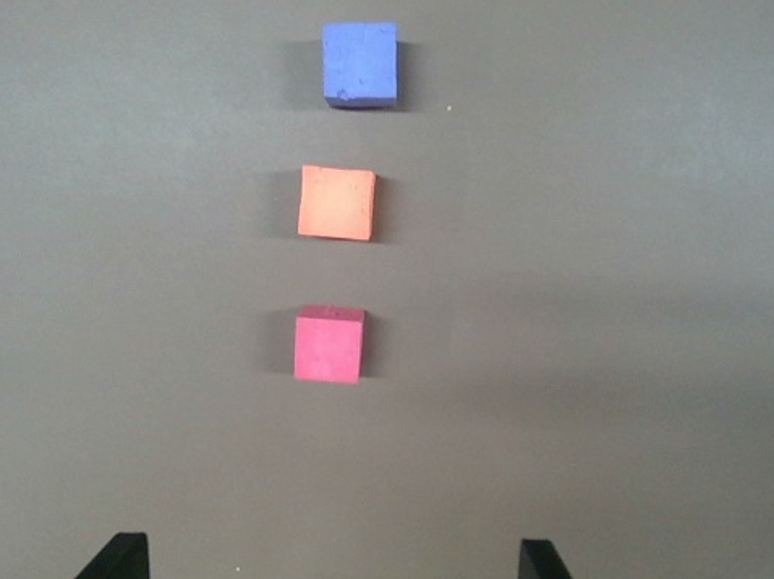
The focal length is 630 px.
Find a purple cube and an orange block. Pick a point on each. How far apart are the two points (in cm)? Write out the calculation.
Purple cube: at (360, 65), depth ≈ 52.0 cm
Orange block: at (337, 201), depth ≈ 54.7 cm
Offset in the image plane ≈ 11.0 cm
Depth offset = 54.7 − 52.0 = 2.7 cm
Total distance = √(offset in the image plane² + depth offset²) = √(11.0² + 2.7²) = 11.3 cm
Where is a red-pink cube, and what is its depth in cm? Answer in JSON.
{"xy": [329, 345], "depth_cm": 57.6}
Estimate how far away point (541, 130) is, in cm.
58.4
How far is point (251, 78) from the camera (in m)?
0.58
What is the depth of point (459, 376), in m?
0.64
